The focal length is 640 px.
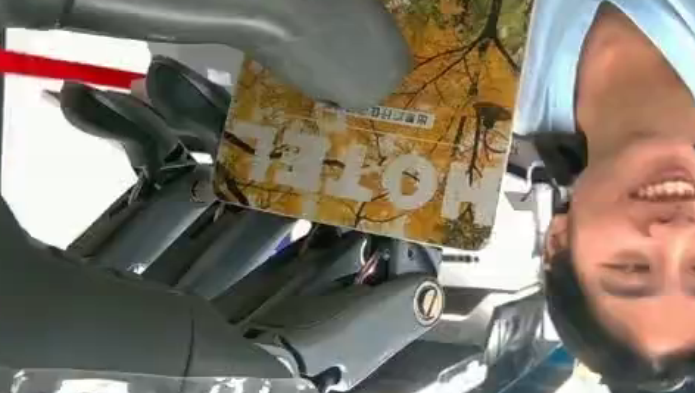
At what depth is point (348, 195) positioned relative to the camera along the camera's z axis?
4.80 inches

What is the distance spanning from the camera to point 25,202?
3.253 metres

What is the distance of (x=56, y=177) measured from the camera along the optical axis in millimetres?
3311

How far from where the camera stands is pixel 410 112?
0.392 feet

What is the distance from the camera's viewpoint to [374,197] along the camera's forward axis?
0.121 m

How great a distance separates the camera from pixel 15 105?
325.3 cm

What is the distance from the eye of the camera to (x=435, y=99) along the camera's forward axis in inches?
4.67
